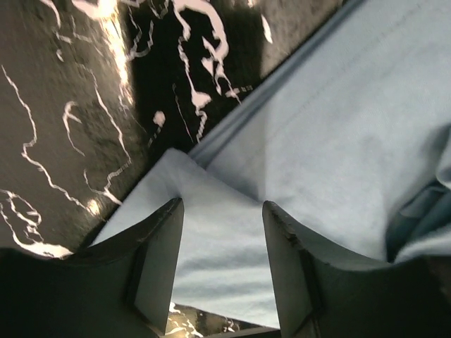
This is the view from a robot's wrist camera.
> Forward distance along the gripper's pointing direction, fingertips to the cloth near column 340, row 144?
2.5 centimeters from the fingertips.
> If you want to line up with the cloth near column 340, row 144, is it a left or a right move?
Right, as far as I can tell.
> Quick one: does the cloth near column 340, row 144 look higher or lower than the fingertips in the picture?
The cloth near column 340, row 144 is higher in the picture.
